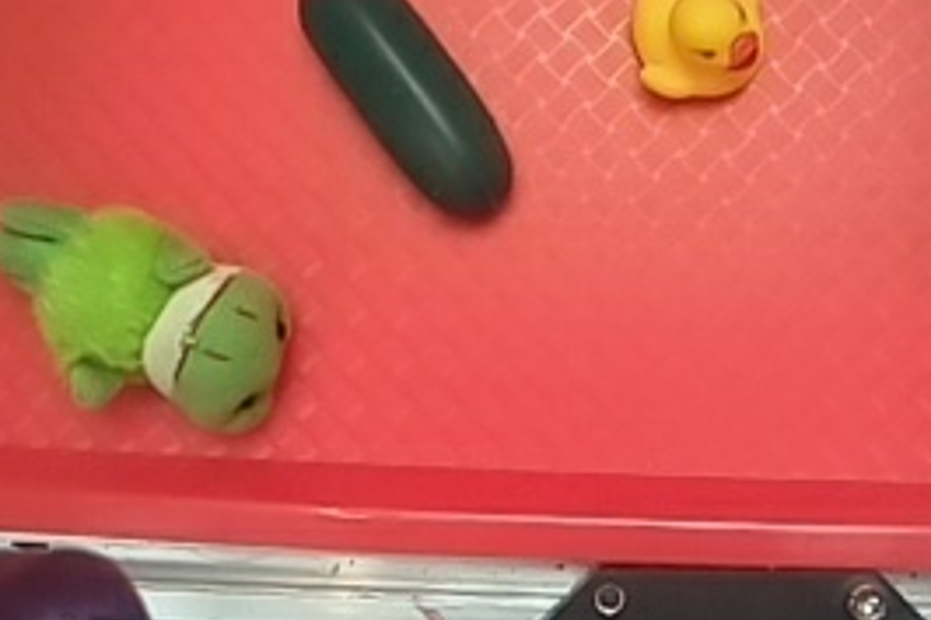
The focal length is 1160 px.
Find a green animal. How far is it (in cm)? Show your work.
Pixel: (134, 306)
Opposite edges: (31, 295), (289, 339)
Span in pixels = √((289 − 31)² + (339 − 295)²) = 262 px
Real span ≈ 6.1 cm
Depth = focal length × real span ÷ span in pixels = 1160 × 6.1 ÷ 262 = 27.0 cm
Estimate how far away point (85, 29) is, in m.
0.306
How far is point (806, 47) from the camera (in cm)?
29.7
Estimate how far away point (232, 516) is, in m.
0.277
